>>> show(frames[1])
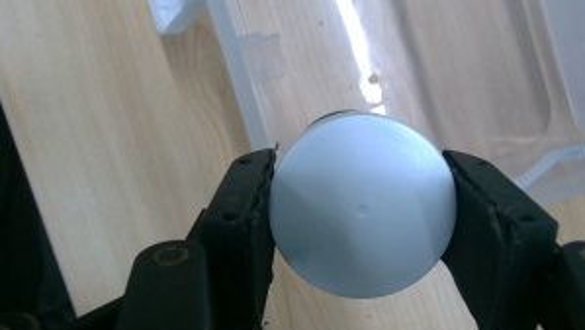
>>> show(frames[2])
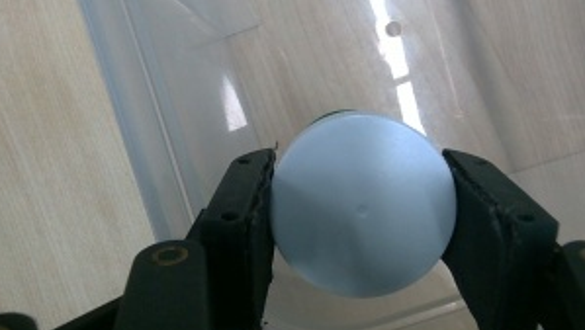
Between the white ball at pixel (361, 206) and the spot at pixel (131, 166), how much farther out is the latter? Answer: 0.100 meters
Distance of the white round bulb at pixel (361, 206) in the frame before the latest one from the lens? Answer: 0.087 meters
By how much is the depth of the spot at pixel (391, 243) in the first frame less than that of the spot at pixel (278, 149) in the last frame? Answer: 0.092 meters
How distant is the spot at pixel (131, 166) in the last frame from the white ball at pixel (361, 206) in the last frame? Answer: 0.130 meters
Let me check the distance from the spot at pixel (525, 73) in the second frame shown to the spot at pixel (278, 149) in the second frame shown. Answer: 0.107 meters
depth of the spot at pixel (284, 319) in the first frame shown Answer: 0.275 meters
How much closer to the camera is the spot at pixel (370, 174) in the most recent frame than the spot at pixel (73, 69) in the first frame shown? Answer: 0.185 meters
